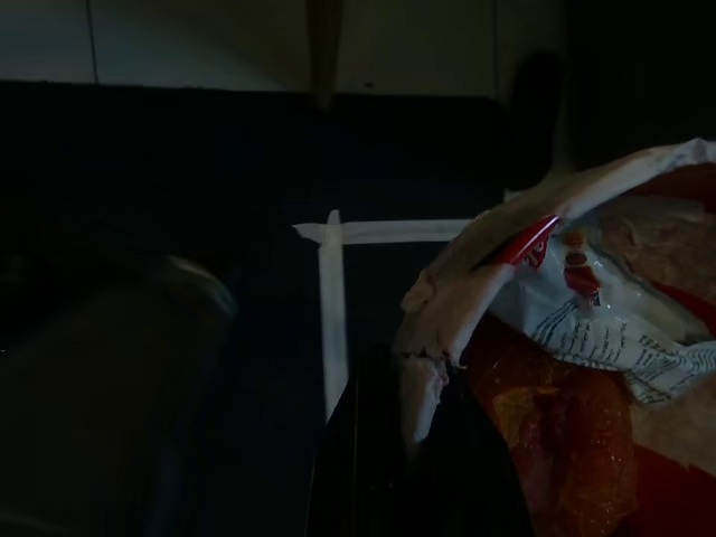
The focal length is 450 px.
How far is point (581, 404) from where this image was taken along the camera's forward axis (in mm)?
122

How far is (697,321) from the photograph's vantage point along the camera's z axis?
5.32 inches

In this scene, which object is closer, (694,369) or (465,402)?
(465,402)

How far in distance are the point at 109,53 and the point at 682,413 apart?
29.44 inches

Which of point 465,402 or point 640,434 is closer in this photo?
point 465,402

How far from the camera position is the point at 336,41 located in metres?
0.536

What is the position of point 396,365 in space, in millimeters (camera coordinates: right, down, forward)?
(6, 17, 77)

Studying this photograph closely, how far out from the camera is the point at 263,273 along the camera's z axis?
0.675 metres

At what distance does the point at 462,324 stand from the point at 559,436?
7.4 centimetres

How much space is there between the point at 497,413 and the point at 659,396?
63 millimetres

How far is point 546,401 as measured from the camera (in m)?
0.122

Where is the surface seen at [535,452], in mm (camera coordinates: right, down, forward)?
(48, 52, 124)

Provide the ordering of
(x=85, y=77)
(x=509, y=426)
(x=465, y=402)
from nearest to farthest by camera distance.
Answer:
(x=465, y=402), (x=509, y=426), (x=85, y=77)

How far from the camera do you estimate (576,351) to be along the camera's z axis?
0.118 metres

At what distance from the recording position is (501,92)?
0.768m

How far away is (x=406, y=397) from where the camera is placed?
0.069 m

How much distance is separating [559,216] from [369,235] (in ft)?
2.103

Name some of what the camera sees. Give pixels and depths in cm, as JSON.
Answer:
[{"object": "tub", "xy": [583, 369], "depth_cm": 12.4}]
